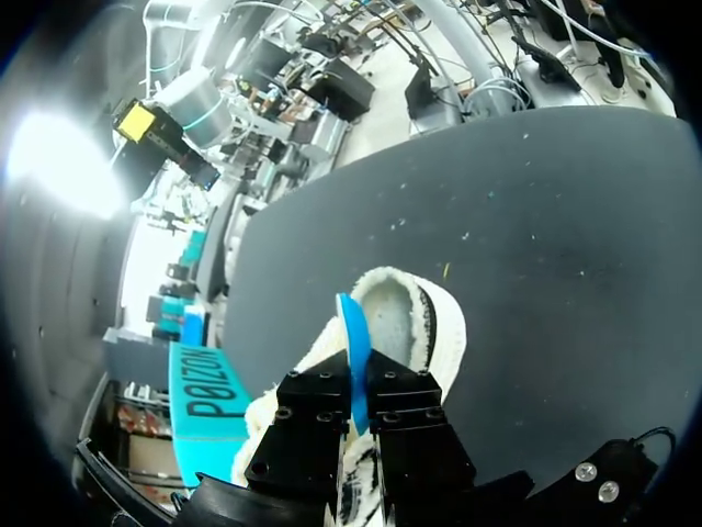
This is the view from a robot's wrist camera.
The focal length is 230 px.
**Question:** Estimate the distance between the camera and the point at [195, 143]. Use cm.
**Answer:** 31 cm

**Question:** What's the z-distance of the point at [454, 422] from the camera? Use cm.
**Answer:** 12 cm

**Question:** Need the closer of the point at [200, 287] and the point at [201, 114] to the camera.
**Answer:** the point at [201, 114]

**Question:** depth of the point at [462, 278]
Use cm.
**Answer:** 15 cm

